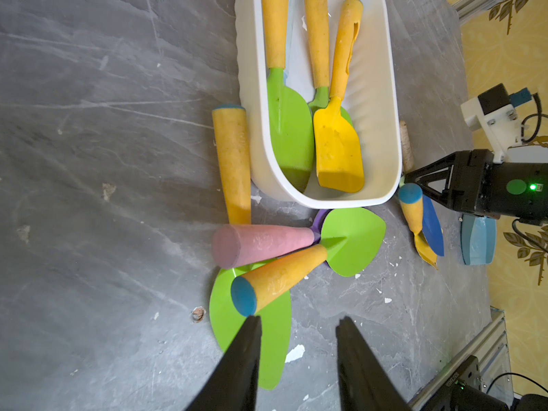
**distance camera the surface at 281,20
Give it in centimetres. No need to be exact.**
roughly 20 cm

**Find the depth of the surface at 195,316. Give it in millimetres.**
roughly 184 mm

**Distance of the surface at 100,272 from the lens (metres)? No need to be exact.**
roughly 0.16 m

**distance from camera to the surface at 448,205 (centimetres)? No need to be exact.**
roughly 26 cm

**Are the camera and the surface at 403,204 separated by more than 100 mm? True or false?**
true

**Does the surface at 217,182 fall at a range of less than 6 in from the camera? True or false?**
false

